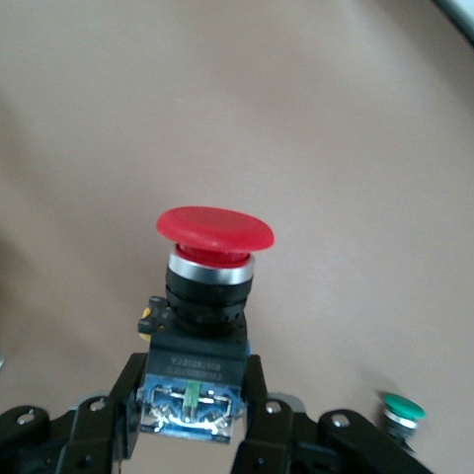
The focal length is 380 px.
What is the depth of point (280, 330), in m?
0.40
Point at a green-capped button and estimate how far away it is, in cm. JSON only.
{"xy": [399, 405], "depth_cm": 36.7}
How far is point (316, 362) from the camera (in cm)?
39.8
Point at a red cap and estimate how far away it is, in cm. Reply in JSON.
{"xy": [216, 237], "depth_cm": 11.9}
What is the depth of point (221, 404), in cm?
13.3
